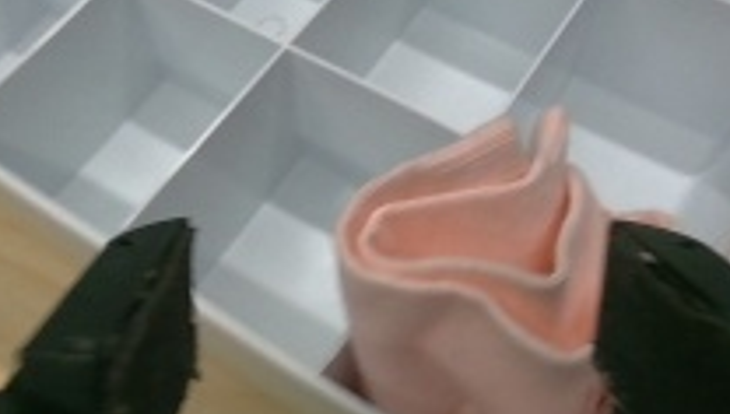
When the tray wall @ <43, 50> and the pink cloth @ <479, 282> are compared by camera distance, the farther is the tray wall.
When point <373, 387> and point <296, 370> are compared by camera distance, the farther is point <373, 387>.
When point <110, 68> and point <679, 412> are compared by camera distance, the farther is point <110, 68>.
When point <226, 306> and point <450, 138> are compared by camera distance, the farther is point <226, 306>.
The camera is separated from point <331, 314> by 23.2cm.
